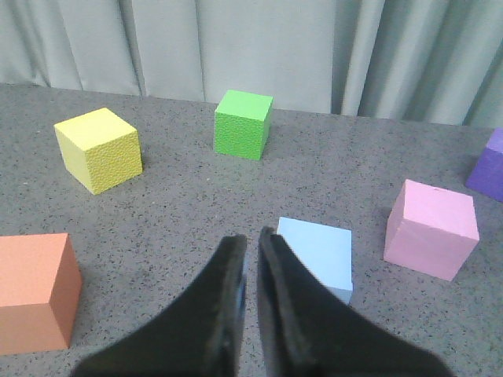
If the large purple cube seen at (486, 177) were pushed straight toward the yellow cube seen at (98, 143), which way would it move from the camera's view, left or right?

left

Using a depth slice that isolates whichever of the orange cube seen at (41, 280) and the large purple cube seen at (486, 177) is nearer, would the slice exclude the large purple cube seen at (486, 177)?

yes

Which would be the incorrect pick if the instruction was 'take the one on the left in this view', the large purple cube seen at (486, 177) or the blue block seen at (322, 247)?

the large purple cube

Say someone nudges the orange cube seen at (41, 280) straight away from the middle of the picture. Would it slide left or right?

left

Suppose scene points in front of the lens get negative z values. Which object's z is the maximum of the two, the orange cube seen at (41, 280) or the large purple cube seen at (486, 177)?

the orange cube

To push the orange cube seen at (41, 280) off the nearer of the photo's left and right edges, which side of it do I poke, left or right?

right

